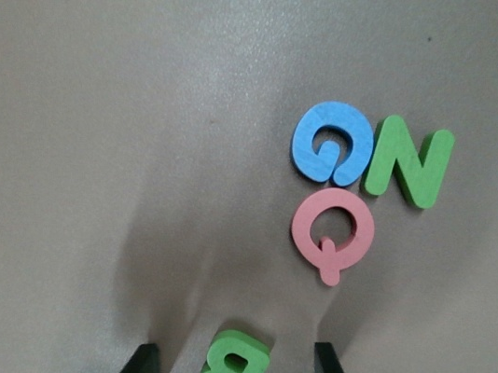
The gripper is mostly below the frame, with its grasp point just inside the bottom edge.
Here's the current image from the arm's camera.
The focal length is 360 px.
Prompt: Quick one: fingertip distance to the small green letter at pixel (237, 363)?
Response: 0.5 inches

